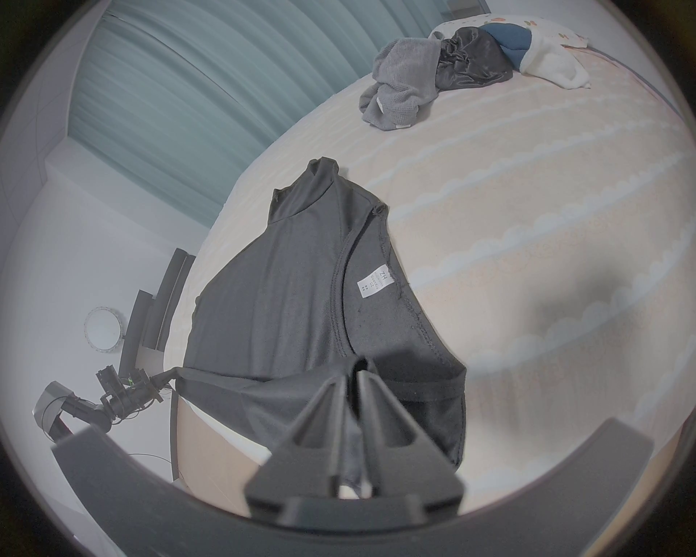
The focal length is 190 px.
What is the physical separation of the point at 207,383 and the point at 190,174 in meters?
2.233

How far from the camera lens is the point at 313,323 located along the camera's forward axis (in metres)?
0.178

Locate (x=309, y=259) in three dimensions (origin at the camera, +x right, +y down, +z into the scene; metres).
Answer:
(-0.045, -0.023, 0.220)

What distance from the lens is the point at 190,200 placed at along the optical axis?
1.750 meters

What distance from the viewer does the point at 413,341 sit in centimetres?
12.7

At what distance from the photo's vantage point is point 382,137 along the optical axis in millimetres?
271

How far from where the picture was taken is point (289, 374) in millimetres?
168

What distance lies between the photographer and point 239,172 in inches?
60.43

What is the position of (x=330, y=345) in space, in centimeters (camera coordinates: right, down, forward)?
(-1.6, 6.0, 16.3)

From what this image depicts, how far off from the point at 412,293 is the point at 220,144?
6.566 feet

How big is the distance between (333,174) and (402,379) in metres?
0.273

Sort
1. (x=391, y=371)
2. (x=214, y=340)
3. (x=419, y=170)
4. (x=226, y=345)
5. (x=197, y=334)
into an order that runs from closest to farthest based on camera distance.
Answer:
(x=391, y=371)
(x=419, y=170)
(x=226, y=345)
(x=214, y=340)
(x=197, y=334)

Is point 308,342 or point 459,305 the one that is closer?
point 459,305

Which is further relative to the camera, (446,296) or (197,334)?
(197,334)

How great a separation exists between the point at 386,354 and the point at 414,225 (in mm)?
119

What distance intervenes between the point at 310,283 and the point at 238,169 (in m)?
1.954

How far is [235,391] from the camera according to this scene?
21.2 centimetres

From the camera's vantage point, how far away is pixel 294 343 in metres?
0.181

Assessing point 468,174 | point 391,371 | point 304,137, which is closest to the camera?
point 391,371

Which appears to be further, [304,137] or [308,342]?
[304,137]

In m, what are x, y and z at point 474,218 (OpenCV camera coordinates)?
(0.109, -0.051, 0.138)

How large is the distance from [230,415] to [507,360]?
12.85 inches

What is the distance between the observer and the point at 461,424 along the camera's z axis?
86mm
